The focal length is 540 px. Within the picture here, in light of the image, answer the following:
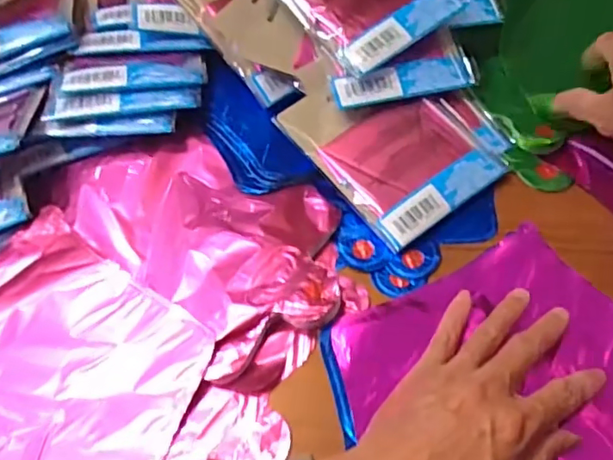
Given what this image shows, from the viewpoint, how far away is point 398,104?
0.438 m

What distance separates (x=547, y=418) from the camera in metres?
0.279

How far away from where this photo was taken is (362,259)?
1.295 ft

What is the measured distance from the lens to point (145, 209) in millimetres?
438

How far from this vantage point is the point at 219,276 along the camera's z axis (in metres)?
0.385

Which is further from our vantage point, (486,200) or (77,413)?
(486,200)

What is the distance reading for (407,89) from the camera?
1.420 feet

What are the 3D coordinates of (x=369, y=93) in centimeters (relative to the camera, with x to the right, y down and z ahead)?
(5.1, -10.6, 43.0)

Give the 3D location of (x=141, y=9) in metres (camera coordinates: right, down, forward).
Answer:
(-0.140, -0.189, 0.501)

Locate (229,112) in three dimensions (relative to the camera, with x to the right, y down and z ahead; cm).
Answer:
(-6.4, -10.0, 48.3)

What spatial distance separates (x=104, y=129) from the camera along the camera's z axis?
0.463 m

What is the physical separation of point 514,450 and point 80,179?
1.261ft

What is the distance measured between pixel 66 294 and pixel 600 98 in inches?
16.06

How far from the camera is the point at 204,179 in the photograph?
1.465 feet

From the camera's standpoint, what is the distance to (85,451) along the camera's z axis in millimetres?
339

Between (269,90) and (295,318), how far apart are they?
8.63 inches

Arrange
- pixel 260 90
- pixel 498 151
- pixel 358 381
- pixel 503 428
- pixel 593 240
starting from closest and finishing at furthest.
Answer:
1. pixel 503 428
2. pixel 358 381
3. pixel 593 240
4. pixel 498 151
5. pixel 260 90

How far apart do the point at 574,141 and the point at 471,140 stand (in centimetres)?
8.3

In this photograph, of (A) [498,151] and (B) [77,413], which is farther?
(A) [498,151]

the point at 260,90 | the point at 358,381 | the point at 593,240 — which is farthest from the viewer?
the point at 260,90

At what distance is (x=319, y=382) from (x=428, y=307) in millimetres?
91

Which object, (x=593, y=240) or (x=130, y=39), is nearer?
(x=593, y=240)

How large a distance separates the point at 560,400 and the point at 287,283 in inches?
7.43
